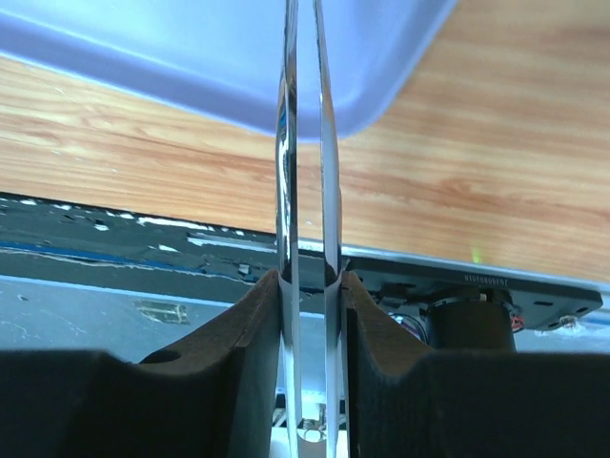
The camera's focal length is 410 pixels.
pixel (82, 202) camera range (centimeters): 25.5
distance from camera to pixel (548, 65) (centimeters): 14.7
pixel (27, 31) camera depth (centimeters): 15.2
